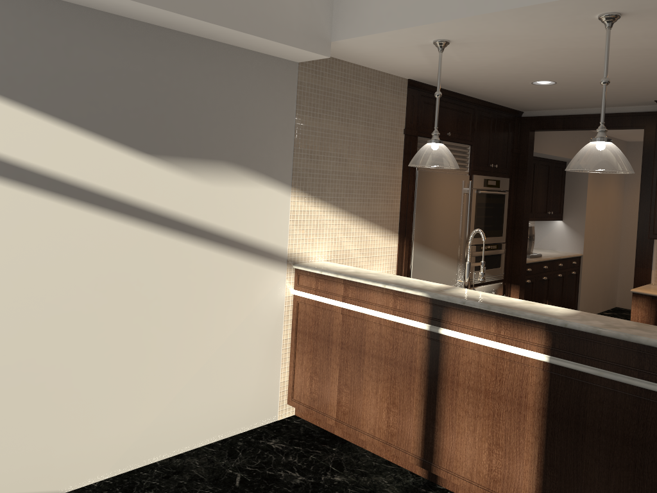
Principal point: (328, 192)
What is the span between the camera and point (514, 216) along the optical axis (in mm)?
6325

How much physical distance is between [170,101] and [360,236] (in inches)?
74.7

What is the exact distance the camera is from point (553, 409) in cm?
270

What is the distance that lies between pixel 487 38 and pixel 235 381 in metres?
2.66

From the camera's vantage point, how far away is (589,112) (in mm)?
5828

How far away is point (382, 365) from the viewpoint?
3.43m

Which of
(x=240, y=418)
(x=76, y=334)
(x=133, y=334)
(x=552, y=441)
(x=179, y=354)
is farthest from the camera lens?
(x=240, y=418)

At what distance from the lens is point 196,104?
11.0ft

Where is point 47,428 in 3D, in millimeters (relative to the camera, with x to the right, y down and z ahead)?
(-1407, 1180, 2839)

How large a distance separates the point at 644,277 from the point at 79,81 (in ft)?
17.0

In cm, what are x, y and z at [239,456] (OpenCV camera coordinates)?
(-53, 158, 340)

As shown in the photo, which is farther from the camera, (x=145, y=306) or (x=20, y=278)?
(x=145, y=306)

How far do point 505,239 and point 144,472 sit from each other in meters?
4.36

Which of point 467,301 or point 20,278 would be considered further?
point 467,301

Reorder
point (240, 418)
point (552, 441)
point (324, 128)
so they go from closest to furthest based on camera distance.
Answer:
1. point (552, 441)
2. point (240, 418)
3. point (324, 128)

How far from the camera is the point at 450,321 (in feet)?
10.2

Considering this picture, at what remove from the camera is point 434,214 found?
5.18m

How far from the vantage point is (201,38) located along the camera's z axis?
3.35 m

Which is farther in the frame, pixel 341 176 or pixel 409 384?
pixel 341 176

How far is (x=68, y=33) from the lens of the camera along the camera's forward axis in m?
2.81

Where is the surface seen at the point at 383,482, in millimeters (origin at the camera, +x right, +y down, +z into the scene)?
(314, 1638, 3207)

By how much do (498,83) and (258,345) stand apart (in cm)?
289

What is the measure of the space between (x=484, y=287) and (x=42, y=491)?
4346mm
